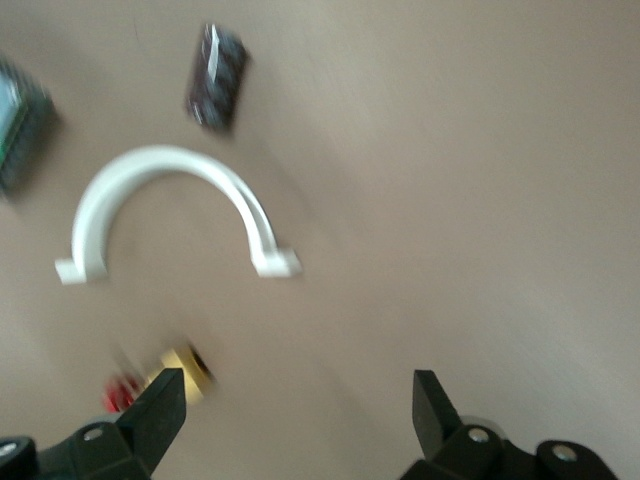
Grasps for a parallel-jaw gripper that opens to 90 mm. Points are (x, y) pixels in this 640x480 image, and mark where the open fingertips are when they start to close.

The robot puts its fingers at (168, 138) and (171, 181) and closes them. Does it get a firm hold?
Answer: Yes

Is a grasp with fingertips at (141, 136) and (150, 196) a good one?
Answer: Yes

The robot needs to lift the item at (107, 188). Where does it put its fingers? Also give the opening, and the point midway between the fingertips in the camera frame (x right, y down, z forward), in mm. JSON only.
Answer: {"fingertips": [[164, 138], [169, 182]], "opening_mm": 34, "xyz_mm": [-123, -66, 304]}

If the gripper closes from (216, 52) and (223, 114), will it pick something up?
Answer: No

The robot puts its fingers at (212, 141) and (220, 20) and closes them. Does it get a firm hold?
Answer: Yes

